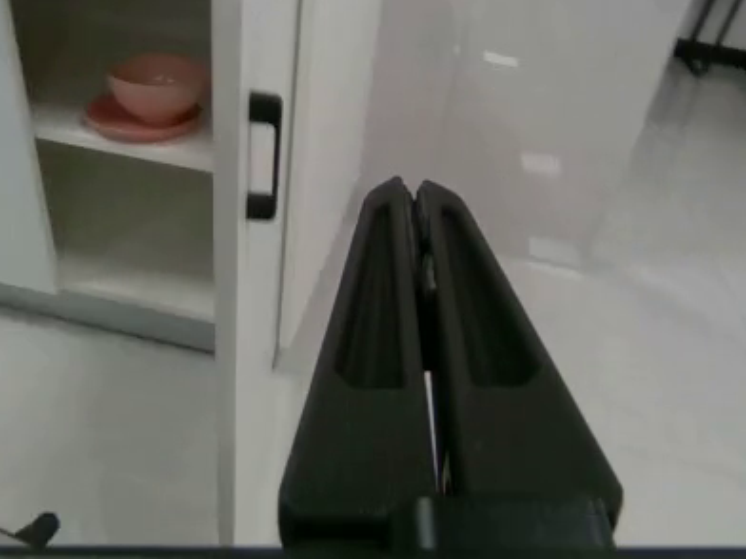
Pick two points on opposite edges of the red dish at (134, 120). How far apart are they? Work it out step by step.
Physical span ≈ 16.6 cm
Edges: (86, 113), (195, 130)
Span in pixels = √((195 - 86)² + (130 - 113)²) = 110 px
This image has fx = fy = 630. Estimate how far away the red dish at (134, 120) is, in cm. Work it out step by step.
Distance from the camera = focal length · physical span / span in pixels = 630 · 16.6 / 110 = 95.1 cm
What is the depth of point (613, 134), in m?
1.35
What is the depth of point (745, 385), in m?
1.20
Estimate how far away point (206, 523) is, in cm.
84.8
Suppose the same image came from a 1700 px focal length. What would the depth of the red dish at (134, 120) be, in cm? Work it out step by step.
Distance from the camera = focal length · physical span / span in pixels = 1700 · 16.6 / 110 = 256.5 cm
